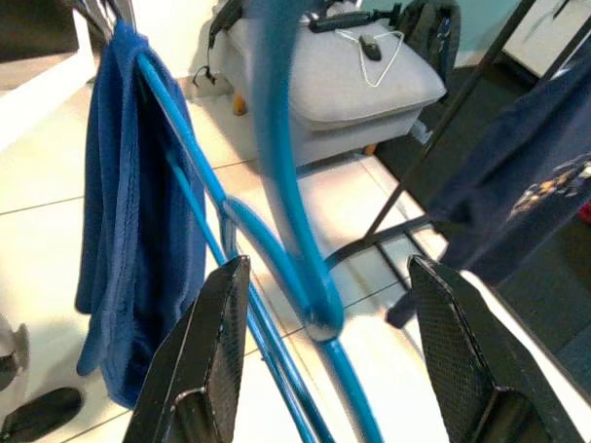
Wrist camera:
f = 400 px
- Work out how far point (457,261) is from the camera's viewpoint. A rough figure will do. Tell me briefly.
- Looks like 68 centimetres.
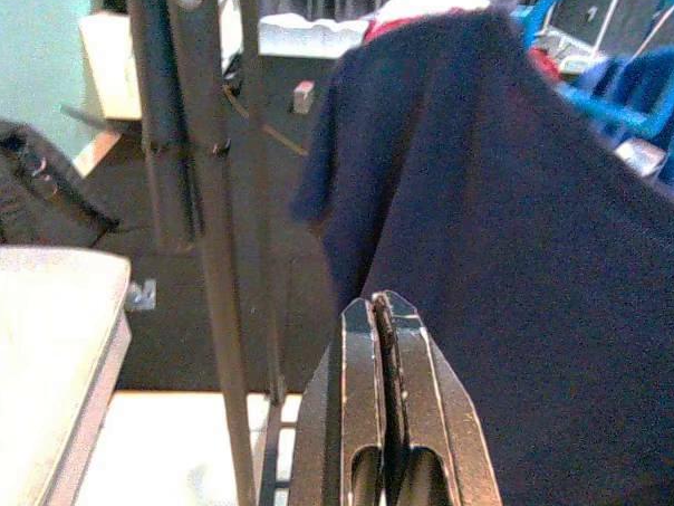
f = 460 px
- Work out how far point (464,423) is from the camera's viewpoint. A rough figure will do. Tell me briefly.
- Looks like 7 centimetres.
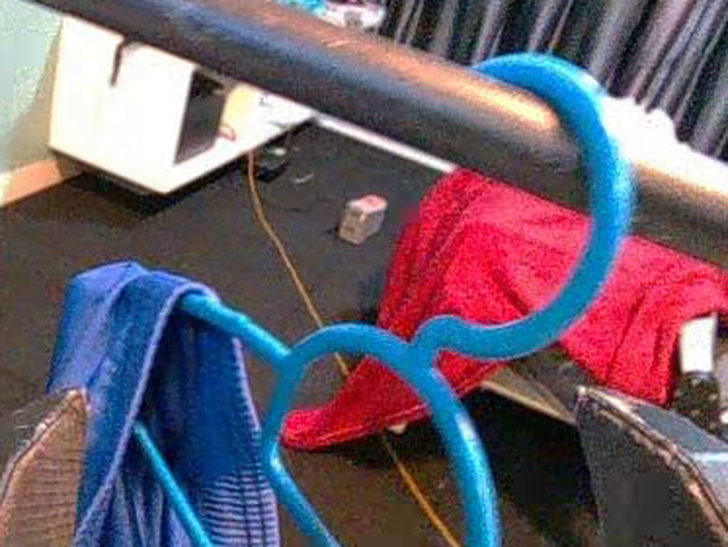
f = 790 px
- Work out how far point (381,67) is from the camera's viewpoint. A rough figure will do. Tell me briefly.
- Looks like 16 centimetres.
